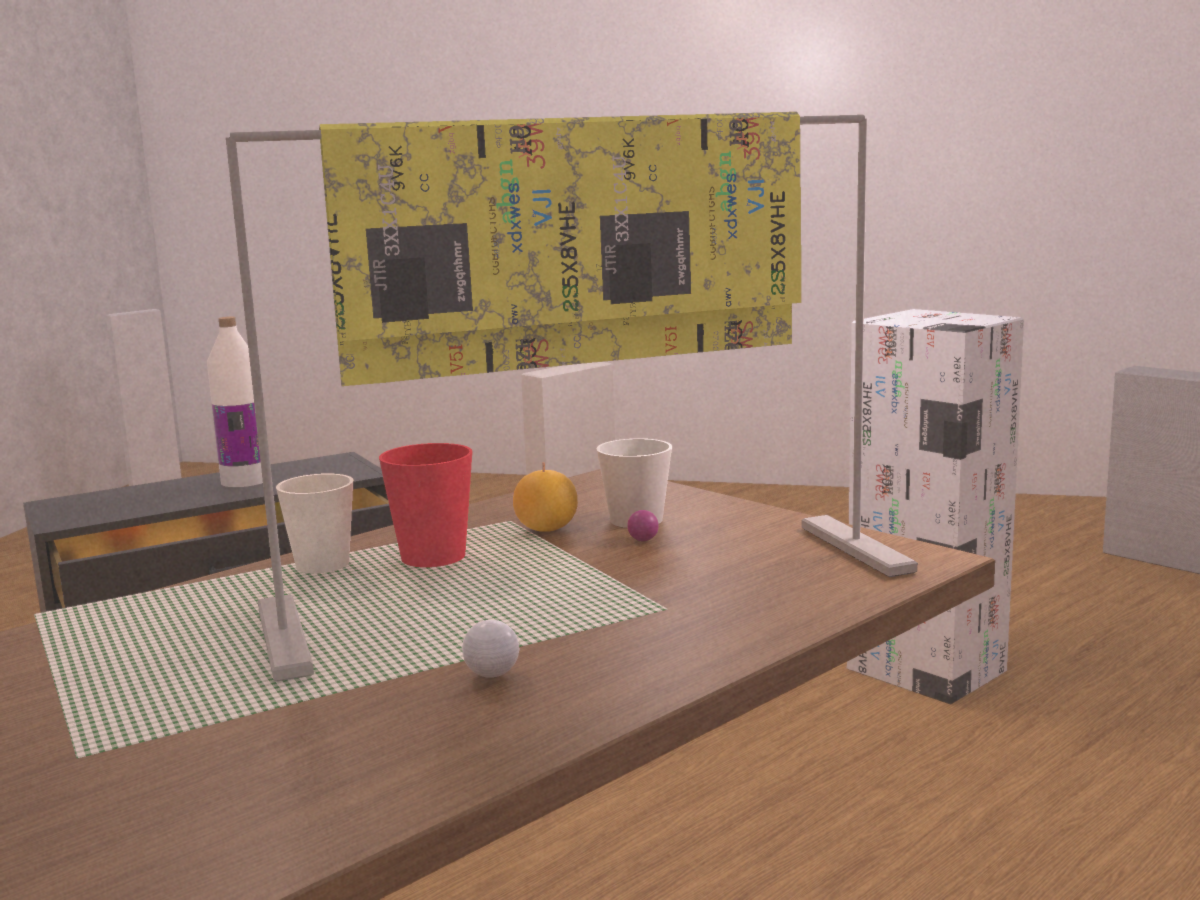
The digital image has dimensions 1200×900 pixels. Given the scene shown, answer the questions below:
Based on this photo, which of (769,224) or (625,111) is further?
(625,111)

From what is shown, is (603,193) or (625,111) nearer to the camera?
(603,193)

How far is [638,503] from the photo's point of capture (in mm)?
1230

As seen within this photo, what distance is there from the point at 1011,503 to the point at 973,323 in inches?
17.31

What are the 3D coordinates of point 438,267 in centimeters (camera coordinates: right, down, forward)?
(-12.8, -14.5, 94.7)

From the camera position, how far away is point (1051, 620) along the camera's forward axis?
309.8 cm

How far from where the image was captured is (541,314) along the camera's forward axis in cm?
98.2

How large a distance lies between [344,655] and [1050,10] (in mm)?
3675

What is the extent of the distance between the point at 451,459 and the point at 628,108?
10.911ft

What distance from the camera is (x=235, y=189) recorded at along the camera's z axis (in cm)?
88.7

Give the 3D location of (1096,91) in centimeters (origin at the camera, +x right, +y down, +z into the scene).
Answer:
(160.3, -115.8, 384.8)

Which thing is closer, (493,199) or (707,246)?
(493,199)

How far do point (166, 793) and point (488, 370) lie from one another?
0.416 m

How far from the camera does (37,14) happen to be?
424.3 centimetres

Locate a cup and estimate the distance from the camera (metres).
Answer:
[318,520], 1.120 metres

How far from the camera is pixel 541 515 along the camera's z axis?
120.9cm

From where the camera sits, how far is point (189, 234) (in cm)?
486.7

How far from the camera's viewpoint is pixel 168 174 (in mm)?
4826
